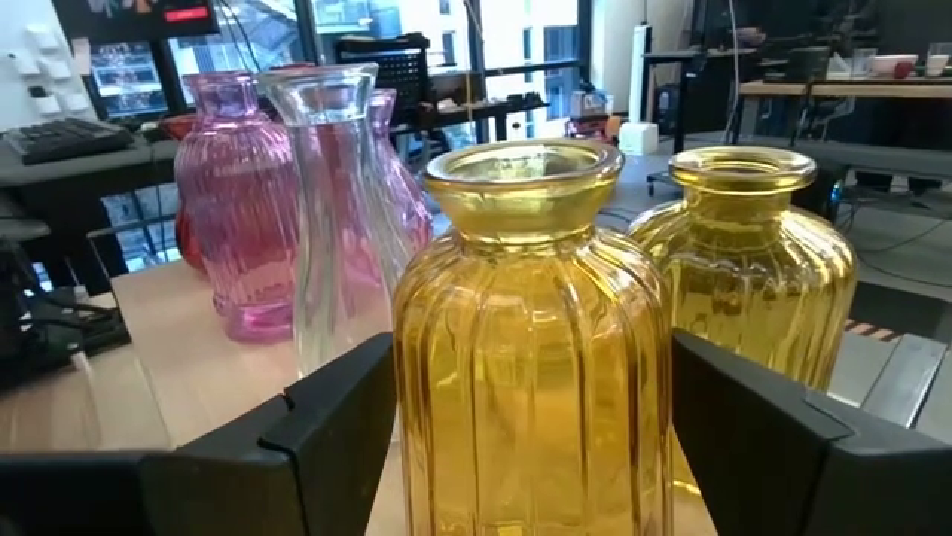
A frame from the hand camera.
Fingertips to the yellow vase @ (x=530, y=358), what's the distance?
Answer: approx. 1.2in
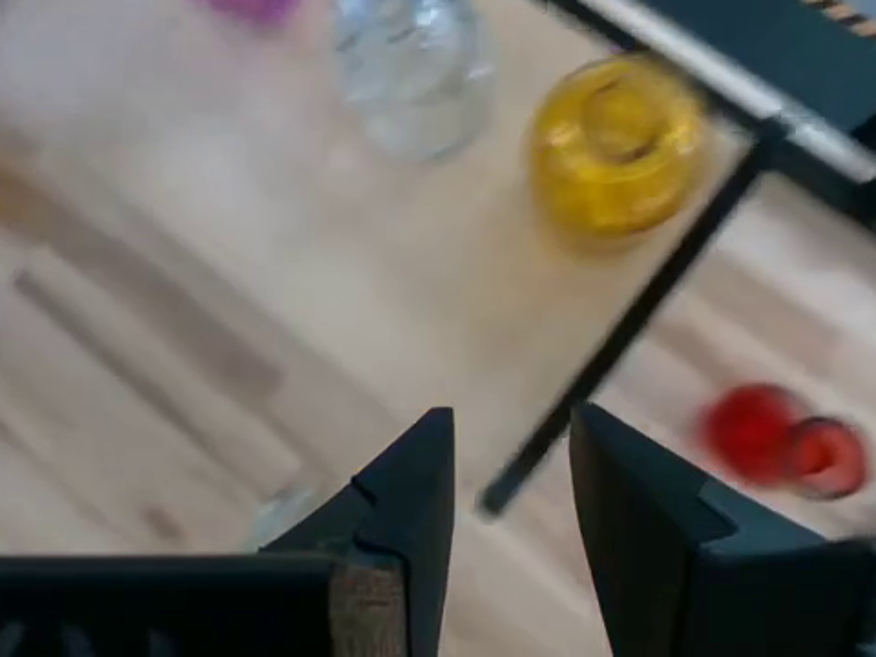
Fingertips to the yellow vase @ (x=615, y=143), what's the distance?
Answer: approx. 5.1in
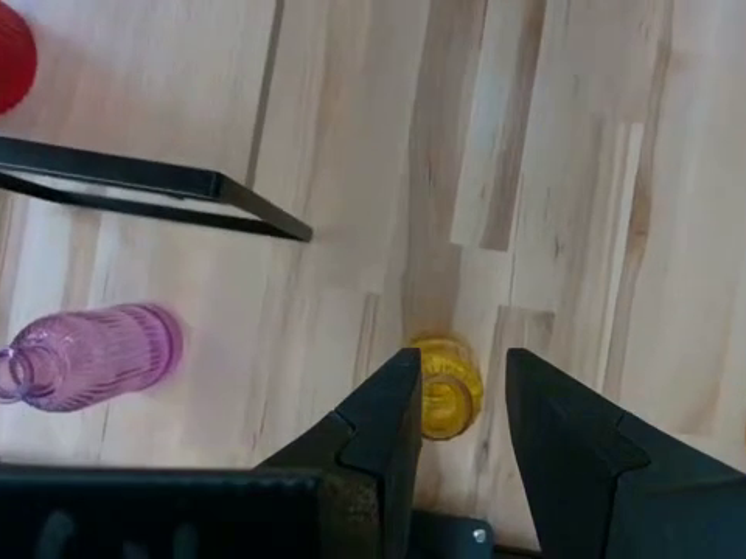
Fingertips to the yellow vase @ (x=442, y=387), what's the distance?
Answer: approx. 6.8in
